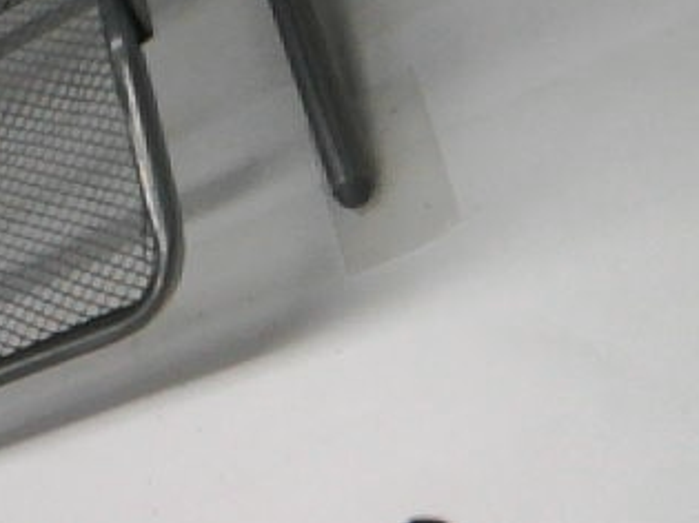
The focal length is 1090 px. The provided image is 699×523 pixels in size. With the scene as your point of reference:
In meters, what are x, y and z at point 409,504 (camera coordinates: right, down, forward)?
(0.013, 0.054, 0.245)

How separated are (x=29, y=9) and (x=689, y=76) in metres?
0.182

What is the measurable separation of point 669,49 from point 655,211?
35 mm

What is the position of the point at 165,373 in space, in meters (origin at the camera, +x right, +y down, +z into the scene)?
(-0.048, 0.029, 0.280)

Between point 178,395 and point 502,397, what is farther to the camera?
point 178,395

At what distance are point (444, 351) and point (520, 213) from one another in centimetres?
3.5

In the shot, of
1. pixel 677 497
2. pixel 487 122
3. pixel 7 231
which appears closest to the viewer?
pixel 677 497

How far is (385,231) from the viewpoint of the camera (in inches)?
10.28

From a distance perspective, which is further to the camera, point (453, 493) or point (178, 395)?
point (178, 395)

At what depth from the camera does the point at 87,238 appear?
0.295m

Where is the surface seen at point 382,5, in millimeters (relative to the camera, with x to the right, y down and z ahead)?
(8, -63, 274)

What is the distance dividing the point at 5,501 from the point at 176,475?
5.8 cm

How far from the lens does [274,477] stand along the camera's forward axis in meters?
0.261

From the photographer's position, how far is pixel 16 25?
1.038 feet

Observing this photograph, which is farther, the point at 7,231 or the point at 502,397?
the point at 7,231

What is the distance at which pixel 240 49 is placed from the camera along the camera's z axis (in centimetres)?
29.0

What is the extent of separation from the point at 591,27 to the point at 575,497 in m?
0.102

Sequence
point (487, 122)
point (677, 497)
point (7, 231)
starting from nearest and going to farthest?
point (677, 497)
point (487, 122)
point (7, 231)

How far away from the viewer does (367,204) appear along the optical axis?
0.265m

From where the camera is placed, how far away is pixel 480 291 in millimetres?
248

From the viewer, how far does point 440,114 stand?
0.858 ft

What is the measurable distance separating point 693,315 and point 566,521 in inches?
1.93

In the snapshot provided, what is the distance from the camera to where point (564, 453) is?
0.766 ft
